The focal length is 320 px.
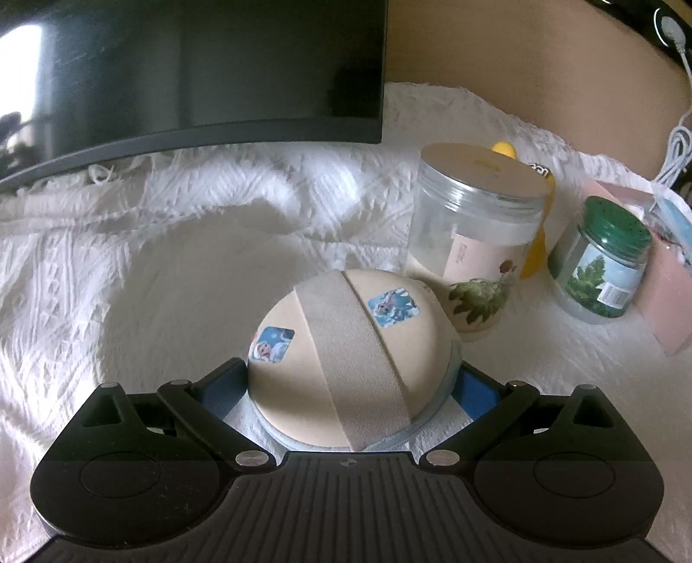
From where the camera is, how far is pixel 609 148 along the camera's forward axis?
314 mm

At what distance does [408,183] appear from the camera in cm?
28.1

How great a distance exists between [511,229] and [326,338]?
0.324 feet

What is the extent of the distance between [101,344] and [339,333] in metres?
0.126

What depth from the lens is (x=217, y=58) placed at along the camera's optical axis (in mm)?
179

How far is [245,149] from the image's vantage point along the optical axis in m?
0.279

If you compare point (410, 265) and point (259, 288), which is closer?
point (410, 265)

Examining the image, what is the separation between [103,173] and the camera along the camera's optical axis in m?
0.241

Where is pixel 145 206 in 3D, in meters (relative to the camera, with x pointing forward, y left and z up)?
(0.264, 0.194, 0.076)

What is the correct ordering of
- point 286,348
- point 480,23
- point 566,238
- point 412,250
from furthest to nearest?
point 480,23, point 566,238, point 412,250, point 286,348

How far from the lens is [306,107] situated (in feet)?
0.666

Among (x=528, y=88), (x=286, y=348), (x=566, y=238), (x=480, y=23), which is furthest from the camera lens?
(x=528, y=88)

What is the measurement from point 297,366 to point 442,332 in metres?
0.058

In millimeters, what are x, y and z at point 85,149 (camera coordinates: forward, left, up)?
(211, 246, 128)

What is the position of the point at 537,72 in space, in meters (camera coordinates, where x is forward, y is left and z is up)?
(0.272, -0.227, 0.252)

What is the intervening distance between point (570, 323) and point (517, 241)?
0.116 m

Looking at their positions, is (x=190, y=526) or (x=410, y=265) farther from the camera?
(x=410, y=265)

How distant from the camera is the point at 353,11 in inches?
6.26

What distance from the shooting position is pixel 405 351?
11.7cm

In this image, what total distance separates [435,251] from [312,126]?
5.00 inches

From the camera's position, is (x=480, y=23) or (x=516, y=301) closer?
(x=516, y=301)

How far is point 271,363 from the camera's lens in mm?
123

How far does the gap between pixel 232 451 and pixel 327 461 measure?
0.021 m
